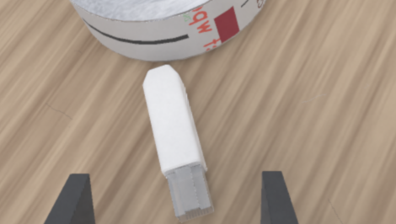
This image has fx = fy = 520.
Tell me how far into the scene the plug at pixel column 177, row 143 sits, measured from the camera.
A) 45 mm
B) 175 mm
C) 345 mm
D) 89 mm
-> B) 175 mm
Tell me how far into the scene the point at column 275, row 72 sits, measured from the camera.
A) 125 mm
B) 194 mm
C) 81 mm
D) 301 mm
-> B) 194 mm
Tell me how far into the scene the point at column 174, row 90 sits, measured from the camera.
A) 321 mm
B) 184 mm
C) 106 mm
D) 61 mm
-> B) 184 mm
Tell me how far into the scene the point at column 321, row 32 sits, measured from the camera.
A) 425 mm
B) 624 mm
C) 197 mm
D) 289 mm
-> C) 197 mm
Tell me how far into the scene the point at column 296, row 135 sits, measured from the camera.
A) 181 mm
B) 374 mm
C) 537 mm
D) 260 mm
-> A) 181 mm
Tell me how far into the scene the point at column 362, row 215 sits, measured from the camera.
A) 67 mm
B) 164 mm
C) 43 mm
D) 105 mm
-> B) 164 mm
